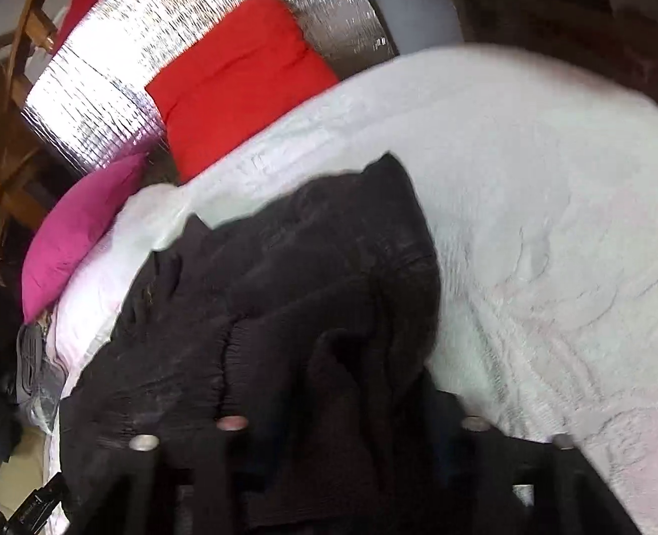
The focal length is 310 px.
In camera coordinates, the spot at (463, 70) has a depth of 31.0 cm.
The depth of the spot at (228, 434) is 7.1 cm.
Relative to the camera, the spot at (537, 54) sits at a depth of 26.8 cm.
